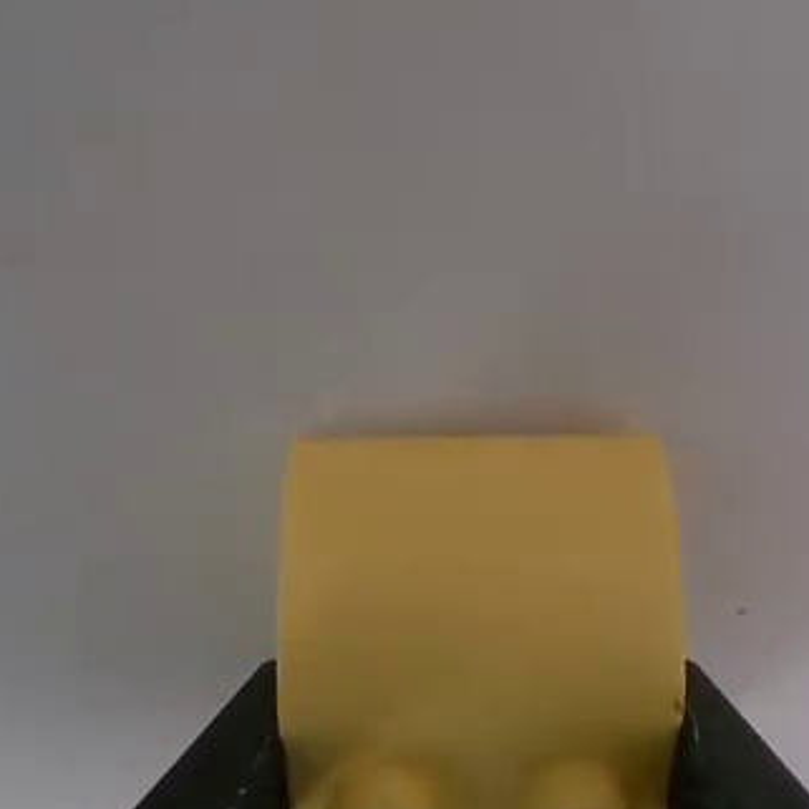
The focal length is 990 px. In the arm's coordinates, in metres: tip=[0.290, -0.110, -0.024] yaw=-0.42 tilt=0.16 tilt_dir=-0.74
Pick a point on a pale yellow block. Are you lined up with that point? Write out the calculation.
Pale yellow block: pixel (480, 666)
Spot straight below the gripper: (464, 718)
Offset right in the picture ≈ -0.001 m
Offset up in the picture ≈ 0.018 m
Picture right, in the arm's axes = (cos(yaw), sin(yaw)) = (cos(-0.42), sin(-0.42)) = (0.913, -0.408)
Picture up, in the arm's axes = (-sin(yaw), cos(yaw)) = (0.408, 0.913)
Move = offset right * picture right + offset up * picture up = -0.001 * (0.913, -0.408) + 0.018 * (0.408, 0.913) = (0.006, 0.017) m
Goal = tip + move = (0.290, -0.110) + (0.006, 0.017) = (0.296, -0.093) m
Distance to move = sqrt(0.006^2 + 0.017^2) = 0.018 m
Lined up (within 0.02 m)? 0.018 < 0.02, so yes
